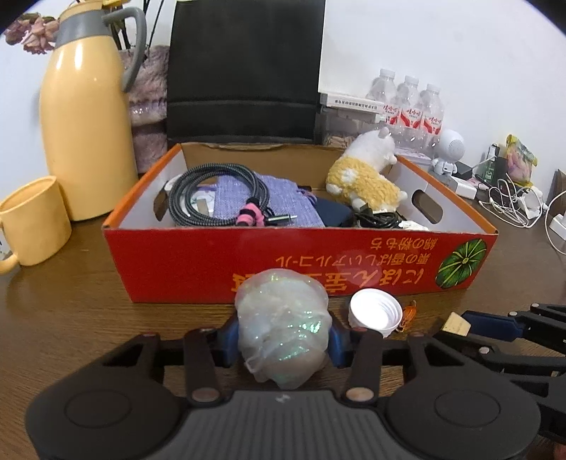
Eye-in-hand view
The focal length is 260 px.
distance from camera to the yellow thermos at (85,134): 22.9 cm
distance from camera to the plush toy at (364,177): 29.5 cm
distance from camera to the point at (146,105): 34.8 cm
